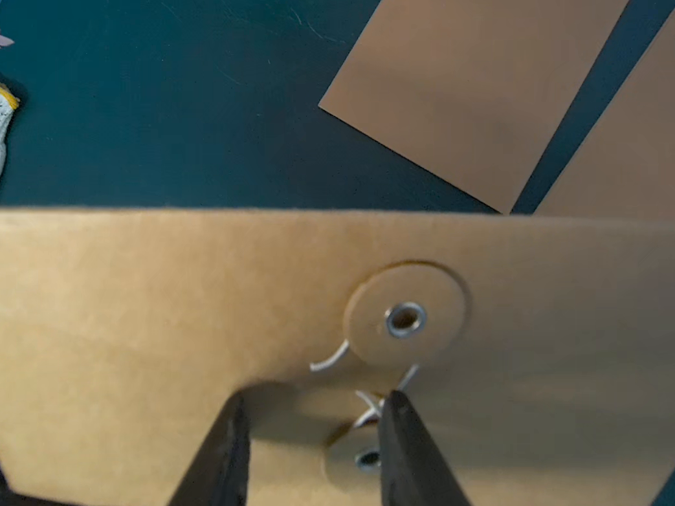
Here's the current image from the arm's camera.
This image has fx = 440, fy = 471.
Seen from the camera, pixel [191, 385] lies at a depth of 3 inches.
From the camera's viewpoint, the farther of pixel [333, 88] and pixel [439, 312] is pixel [333, 88].
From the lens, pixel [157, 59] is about 16 inches away.
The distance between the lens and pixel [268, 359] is 3 inches.
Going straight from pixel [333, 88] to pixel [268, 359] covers 13 inches.
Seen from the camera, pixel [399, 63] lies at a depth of 14 inches.
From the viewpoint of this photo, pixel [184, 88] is 16 inches away.
